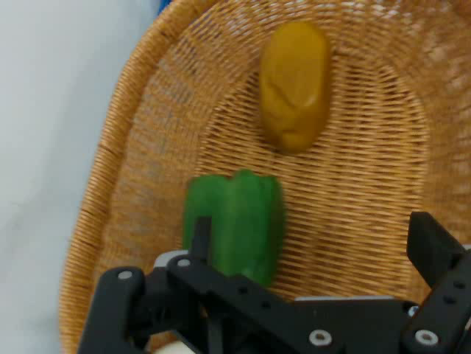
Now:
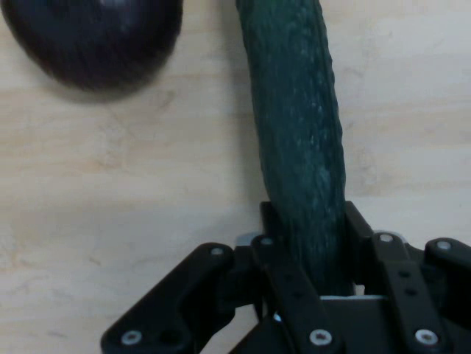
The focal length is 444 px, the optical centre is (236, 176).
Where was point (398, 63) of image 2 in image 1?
out of view
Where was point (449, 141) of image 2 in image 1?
out of view
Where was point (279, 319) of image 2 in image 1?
on the gripper
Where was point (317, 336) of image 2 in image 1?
on the gripper
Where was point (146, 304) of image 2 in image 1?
on the gripper
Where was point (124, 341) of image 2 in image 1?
on the gripper
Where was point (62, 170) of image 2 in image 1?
out of view
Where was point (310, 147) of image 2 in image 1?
out of view
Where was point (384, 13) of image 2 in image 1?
out of view
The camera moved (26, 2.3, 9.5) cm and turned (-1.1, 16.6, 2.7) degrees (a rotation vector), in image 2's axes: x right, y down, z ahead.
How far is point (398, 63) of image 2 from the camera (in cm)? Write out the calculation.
Match in image 1: out of view, so can't triangulate
Depth by eye ≈ 24.5 cm
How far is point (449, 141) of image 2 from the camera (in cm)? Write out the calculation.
Match in image 1: out of view, so can't triangulate
Depth by eye ≈ 23.2 cm
